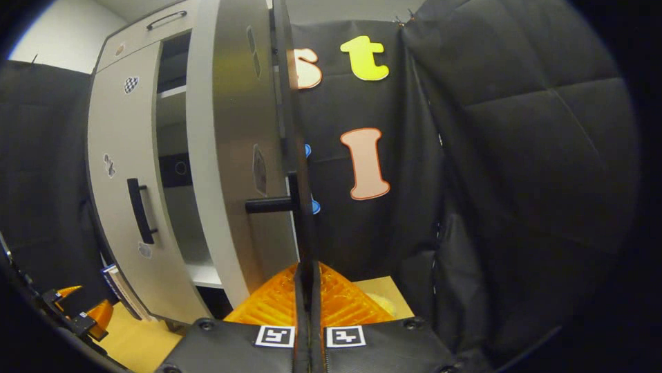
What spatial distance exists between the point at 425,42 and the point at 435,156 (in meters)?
0.537

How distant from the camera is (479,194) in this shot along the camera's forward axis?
63.1cm

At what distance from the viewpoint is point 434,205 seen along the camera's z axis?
86.9 cm

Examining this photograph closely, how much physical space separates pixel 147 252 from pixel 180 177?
315 mm

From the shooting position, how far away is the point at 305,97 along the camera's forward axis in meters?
0.824

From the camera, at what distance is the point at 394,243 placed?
938mm

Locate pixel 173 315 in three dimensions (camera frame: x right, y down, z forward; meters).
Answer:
(-0.379, 0.386, 0.365)

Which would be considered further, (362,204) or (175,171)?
(362,204)

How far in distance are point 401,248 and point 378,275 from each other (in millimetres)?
173

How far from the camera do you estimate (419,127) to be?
0.868 metres

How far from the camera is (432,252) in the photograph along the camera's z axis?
2.924 feet

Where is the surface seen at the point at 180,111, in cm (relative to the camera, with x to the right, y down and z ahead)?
(-34.3, -19.2, 39.7)

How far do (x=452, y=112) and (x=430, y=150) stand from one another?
21.6 cm

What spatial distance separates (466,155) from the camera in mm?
663

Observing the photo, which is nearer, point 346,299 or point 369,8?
point 346,299

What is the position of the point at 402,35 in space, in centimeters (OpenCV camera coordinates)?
(38.2, -82.6, 82.0)

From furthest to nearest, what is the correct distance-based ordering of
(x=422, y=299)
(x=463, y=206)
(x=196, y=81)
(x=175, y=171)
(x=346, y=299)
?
(x=422, y=299) → (x=463, y=206) → (x=175, y=171) → (x=346, y=299) → (x=196, y=81)

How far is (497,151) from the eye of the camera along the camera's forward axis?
499 mm

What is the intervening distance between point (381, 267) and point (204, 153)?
39.88 inches

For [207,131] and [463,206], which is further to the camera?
[463,206]

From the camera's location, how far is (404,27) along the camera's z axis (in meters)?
0.789

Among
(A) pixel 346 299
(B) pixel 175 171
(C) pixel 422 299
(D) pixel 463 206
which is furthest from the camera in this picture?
(C) pixel 422 299

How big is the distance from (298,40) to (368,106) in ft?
1.584
